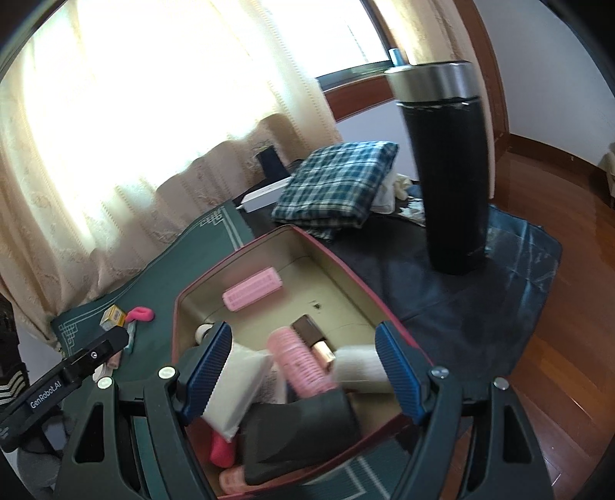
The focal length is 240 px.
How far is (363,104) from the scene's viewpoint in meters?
0.716

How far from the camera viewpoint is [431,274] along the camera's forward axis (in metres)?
0.219

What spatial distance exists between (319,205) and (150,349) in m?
0.357

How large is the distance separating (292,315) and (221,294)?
108 millimetres

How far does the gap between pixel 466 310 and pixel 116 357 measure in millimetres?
544

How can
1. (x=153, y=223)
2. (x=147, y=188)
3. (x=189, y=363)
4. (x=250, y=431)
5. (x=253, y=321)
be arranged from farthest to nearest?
1. (x=153, y=223)
2. (x=147, y=188)
3. (x=253, y=321)
4. (x=250, y=431)
5. (x=189, y=363)

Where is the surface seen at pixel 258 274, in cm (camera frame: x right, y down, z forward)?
(-5.5, 1.4, 28.5)

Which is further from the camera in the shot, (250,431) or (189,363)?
(250,431)

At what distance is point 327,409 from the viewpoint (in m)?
0.119

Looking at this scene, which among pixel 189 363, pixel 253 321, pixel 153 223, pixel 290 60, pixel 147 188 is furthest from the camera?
pixel 153 223

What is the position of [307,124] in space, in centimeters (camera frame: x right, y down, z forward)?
(1.2, -35.3, 52.8)

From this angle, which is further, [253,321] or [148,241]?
[148,241]

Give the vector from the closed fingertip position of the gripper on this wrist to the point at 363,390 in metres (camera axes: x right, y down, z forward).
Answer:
(0.040, 0.050, 0.010)

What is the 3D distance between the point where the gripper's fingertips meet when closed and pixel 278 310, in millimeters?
143

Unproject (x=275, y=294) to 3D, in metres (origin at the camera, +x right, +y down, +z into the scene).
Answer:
(-0.034, 0.040, 0.289)

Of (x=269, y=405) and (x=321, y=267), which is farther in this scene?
(x=321, y=267)

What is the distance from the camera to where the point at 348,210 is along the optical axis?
26.9 centimetres

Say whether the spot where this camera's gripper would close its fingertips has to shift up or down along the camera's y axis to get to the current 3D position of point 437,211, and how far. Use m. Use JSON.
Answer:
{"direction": "up", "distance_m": 0.081}

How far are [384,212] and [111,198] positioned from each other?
62.0 centimetres

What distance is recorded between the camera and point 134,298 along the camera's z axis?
0.490 m

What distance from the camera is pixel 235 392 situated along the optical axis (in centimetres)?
15.4

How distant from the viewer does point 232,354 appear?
0.594 feet

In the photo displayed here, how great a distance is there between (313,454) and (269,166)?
56.0 centimetres

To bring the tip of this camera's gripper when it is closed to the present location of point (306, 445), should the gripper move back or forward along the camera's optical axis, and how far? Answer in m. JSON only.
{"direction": "back", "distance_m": 0.023}

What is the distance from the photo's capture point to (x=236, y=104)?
1.702 feet

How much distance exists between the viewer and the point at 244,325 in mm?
273
